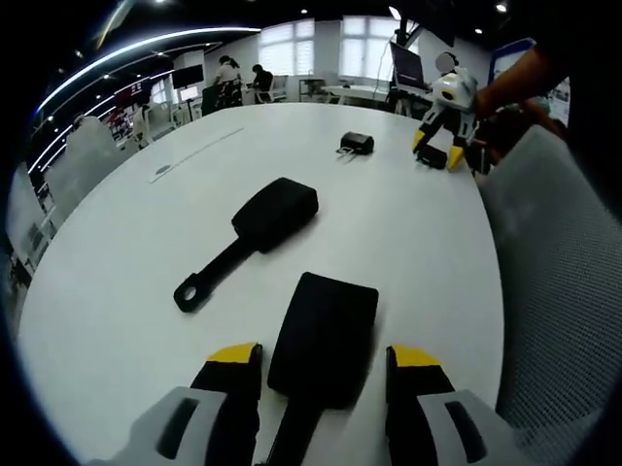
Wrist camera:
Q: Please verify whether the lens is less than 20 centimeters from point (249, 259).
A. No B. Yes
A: B
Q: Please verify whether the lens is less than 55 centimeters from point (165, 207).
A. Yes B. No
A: A
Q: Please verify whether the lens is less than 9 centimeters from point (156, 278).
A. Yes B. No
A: B
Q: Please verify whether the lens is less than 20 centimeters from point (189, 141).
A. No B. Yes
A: A
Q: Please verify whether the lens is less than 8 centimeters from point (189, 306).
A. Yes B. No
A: B
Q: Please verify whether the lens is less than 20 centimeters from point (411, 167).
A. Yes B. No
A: B
